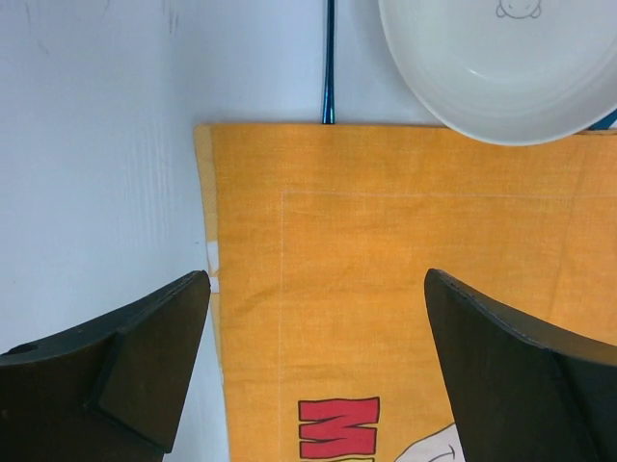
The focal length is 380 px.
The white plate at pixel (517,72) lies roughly 212 millimetres from the fingertips.
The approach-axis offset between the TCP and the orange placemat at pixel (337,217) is 106 millimetres.
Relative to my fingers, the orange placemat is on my right.
